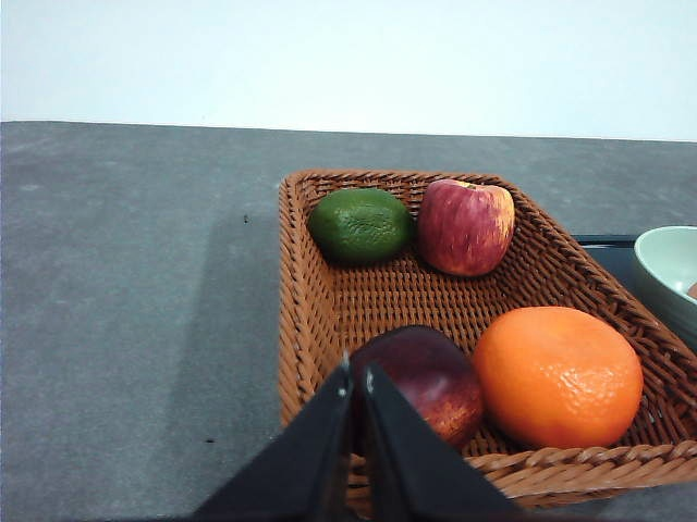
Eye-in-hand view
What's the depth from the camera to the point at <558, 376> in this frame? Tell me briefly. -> The point at <558, 376> sits about 21.7 cm away.
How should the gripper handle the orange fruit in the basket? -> The gripper should grasp it gently around its sides and lift it clear of the basket rim.
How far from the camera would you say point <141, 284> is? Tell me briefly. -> 36.3 cm, roughly.
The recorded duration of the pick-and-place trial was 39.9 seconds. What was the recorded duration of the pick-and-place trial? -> The recorded duration of the trial was 39.9 seconds.
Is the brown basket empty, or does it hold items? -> It holds several items
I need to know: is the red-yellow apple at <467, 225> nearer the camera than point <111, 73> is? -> yes
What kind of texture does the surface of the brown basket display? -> A woven, wicker-like texture
